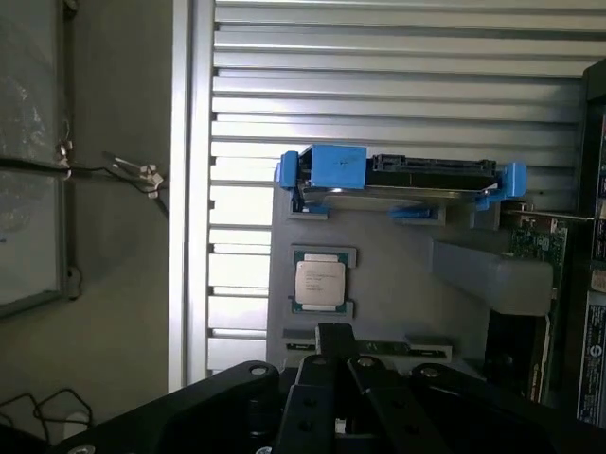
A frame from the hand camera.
Operator: Let me know whether the cpu seen at x=319, y=281 is farther from the camera than 56 cm. Reply YES or NO.
Robot: NO
Operator: the depth at the spot at x=309, y=234, in cm? Answer in a sentence.
Robot: The spot at x=309, y=234 sits about 33.2 cm away.
Operator: Tell me the distance between the camera and the spot at x=204, y=75. Use cm. Answer in a sentence.
Robot: It's roughly 33.4 cm from the lens.
Operator: In this picture, how far from the camera is the spot at x=98, y=215, in cm? Answer in a sentence.
Robot: It's roughly 116.7 cm from the lens.
Operator: Given the spot at x=517, y=403 and the spot at x=485, y=193, return the one farther from the camera. Answer in a sentence.
Robot: It would be the spot at x=485, y=193.
